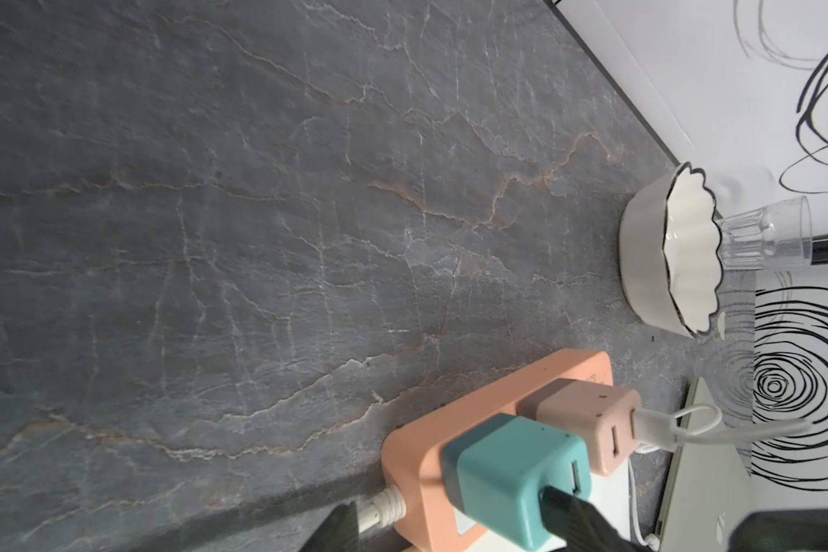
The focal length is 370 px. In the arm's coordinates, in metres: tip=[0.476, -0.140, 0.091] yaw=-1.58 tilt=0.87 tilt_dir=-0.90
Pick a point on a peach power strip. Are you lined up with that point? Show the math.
Peach power strip: at (415, 444)
Where the gripper would land if lowered straight down: (330, 443)
Gap right in the image ≈ 0.027 m
Gap up in the image ≈ -0.002 m
Image right, in the arm's axes = (cos(yaw), sin(yaw)) = (cos(-1.58), sin(-1.58)) = (-0.009, -1.000)
Image up, in the arm's axes = (-sin(yaw), cos(yaw)) = (1.000, -0.009)
Move = gap right × image right + gap up × image up = 0.027 × (-0.009, -1.000) + (-0.002) × (1.000, -0.009) = (-0.002, -0.027) m
Target = tip + move = (0.476, -0.140) + (-0.002, -0.027) = (0.474, -0.167) m
Length of the move = √((-0.002)² + (-0.027)²) = 0.027 m
Lined up (within 0.02 m)? 0.027 ≥ 0.02, so no
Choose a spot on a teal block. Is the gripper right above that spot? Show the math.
Teal block: at (529, 455)
Where the gripper would land if lowered straight down: (330, 443)
Gap right in the image ≈ 0.044 m
Gap up in the image ≈ 0.001 m
Image right, in the arm's axes = (cos(yaw), sin(yaw)) = (cos(-1.58), sin(-1.58)) = (-0.009, -1.000)
Image up, in the arm's axes = (-sin(yaw), cos(yaw)) = (1.000, -0.009)
Move = gap right × image right + gap up × image up = 0.044 × (-0.009, -1.000) + 0.001 × (1.000, -0.009) = (0.001, -0.044) m
Target = tip + move = (0.476, -0.140) + (0.001, -0.044) = (0.477, -0.184) m
Length of the move = √(0.001² + (-0.044)²) = 0.044 m
Lined up (within 0.02 m)? 0.044 ≥ 0.02, so no
